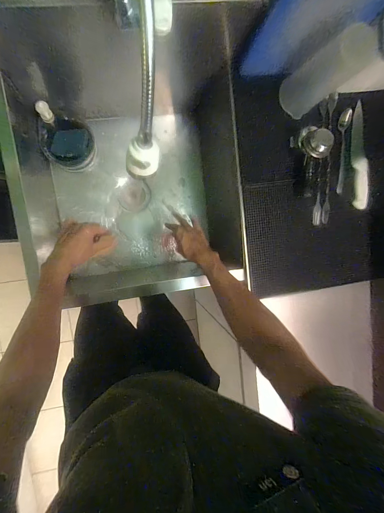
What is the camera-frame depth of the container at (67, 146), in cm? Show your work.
Edge pixels: (41, 142), (94, 142)
Real span parallel to the image plane ≈ 16.3 cm
Span in pixels = 94 - 41 = 53 px
Focal length ≈ 240 px
Depth = focal length · real span / span in pixels = 240 · 16.3 / 53 = 73.8 cm
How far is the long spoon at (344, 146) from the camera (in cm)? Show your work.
Edge pixels: (346, 108), (337, 194)
Real span parallel to the image plane ≈ 21.9 cm
Span in pixels = √((346 - 337)² + (194 - 108)²) = 86 px
Depth = focal length · real span / span in pixels = 240 · 21.9 / 86 = 61.1 cm
